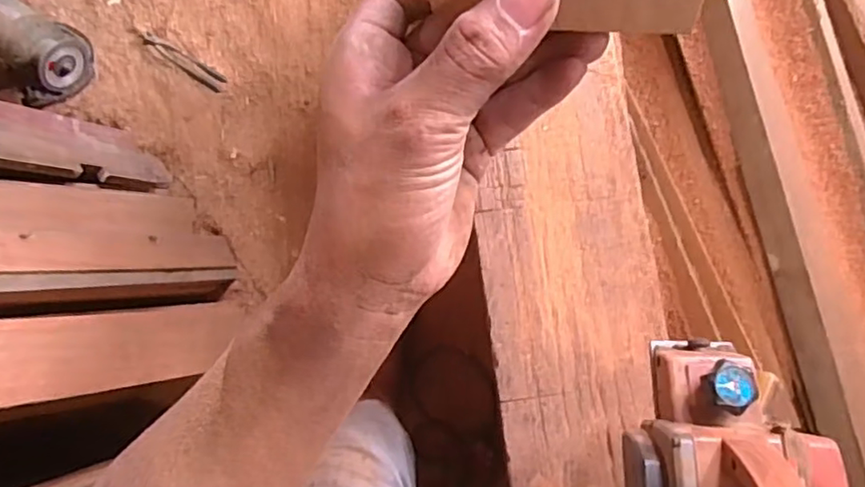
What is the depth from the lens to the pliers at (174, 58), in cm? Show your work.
Edge pixels: (133, 26), (224, 84)
True span parallel to the image plane ≈ 26.0 cm
Span in the image = √((224 − 133)² + (84 − 26)²) = 108 px
Focal length ≈ 610 px
Depth = focal length × true span / span in the image = 610 × 26.0 / 108 = 146.9 cm
